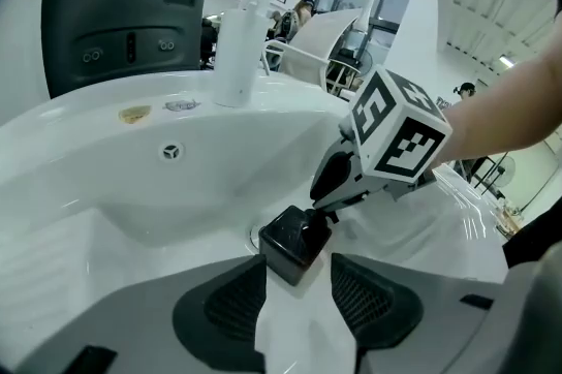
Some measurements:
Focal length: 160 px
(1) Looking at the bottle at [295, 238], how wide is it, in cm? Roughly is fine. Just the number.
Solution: 7
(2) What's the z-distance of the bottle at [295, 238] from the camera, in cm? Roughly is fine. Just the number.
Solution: 19
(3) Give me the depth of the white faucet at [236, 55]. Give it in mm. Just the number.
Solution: 140
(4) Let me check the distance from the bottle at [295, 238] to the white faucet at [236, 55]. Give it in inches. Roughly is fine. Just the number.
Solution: 9
